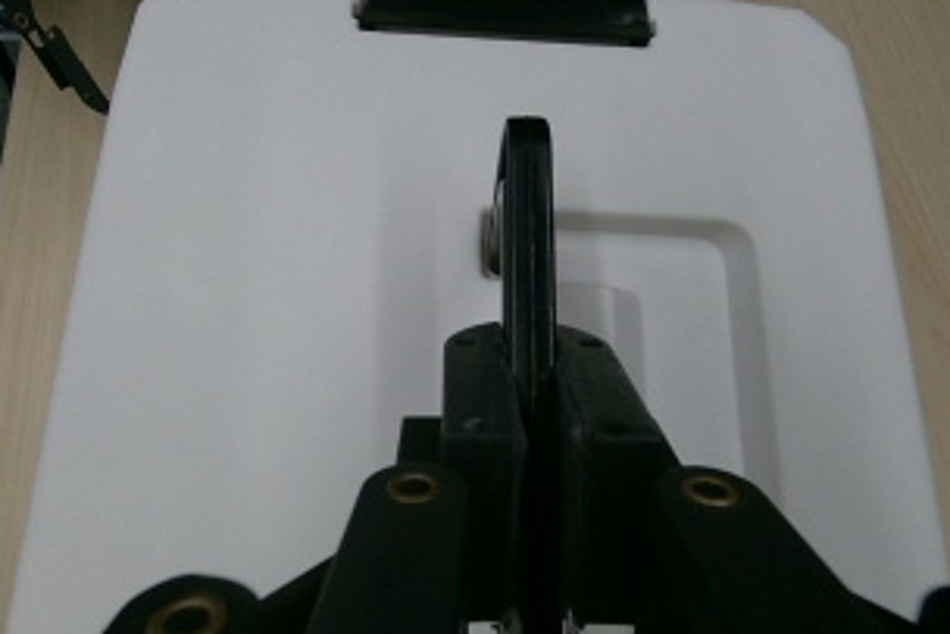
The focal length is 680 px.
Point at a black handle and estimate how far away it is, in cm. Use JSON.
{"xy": [529, 235], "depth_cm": 10.1}
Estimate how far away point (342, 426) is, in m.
0.117
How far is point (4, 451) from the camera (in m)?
0.302
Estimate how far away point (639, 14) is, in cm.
15.9
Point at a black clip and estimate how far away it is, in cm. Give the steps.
Pixel: (504, 7)
Edge pixels: (361, 1), (651, 19)
Span in the image = sqrt((651 - 361)**2 + (19 - 1)**2) = 291 px
Actual span ~ 6.8 cm
Depth = focal length * actual span / span in the image = 680 * 6.8 / 291 = 15.9 cm
